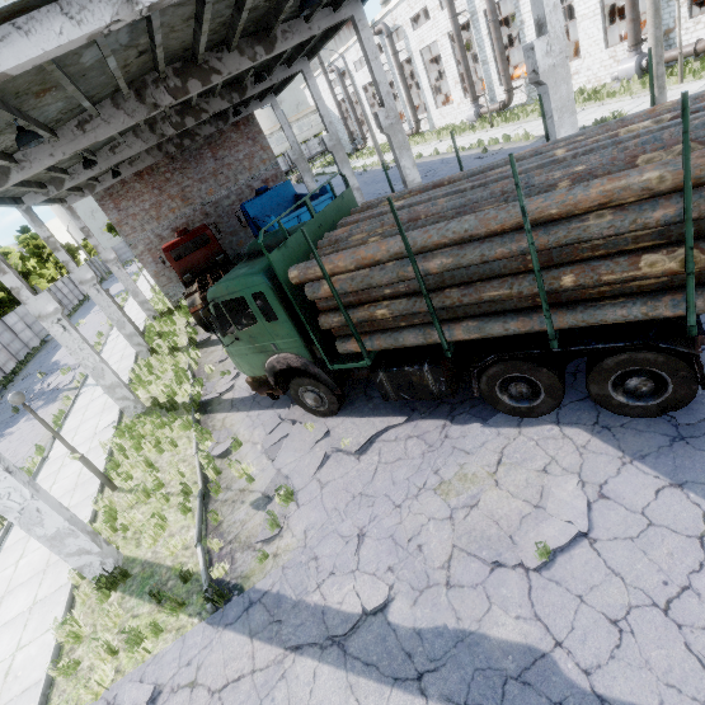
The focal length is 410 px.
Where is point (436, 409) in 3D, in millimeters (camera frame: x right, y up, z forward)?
(1639, -1121, 8024)

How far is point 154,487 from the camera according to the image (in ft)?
31.6

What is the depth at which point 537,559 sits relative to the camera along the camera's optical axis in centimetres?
495

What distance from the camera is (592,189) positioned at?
433 centimetres

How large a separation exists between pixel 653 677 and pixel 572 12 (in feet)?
189

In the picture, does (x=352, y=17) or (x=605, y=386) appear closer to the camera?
(x=605, y=386)

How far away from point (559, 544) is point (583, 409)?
7.92 ft

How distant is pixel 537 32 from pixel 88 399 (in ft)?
66.8

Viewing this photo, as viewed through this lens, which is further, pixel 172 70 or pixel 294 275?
pixel 172 70

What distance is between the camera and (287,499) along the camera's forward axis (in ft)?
24.9

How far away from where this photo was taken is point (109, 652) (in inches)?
254

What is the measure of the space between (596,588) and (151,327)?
2415cm

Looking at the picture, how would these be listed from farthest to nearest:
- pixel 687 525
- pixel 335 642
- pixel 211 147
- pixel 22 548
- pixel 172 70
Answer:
pixel 211 147, pixel 172 70, pixel 22 548, pixel 335 642, pixel 687 525

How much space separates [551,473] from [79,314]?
51815 millimetres

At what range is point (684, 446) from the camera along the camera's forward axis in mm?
5460

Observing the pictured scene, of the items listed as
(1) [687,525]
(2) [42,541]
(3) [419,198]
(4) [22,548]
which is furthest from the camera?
(4) [22,548]

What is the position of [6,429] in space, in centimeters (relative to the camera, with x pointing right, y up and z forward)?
(-1710, -382, 1973)

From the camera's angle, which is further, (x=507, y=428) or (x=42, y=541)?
(x=42, y=541)

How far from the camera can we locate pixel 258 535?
282 inches

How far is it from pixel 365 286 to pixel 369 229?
3.53ft

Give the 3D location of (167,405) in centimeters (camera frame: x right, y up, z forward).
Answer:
(-635, -182, 1376)

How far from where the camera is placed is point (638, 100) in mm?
19335

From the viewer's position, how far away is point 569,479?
571cm
